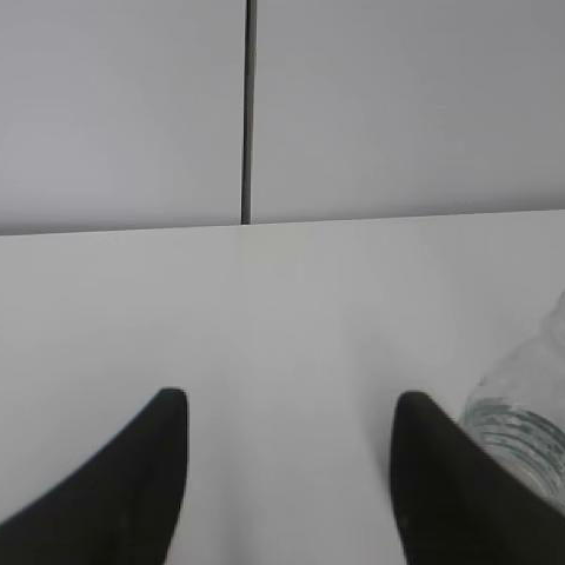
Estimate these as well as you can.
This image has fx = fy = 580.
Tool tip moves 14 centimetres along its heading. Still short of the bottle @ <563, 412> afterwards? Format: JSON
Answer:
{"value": false}
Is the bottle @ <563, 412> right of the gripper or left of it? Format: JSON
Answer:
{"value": "right"}
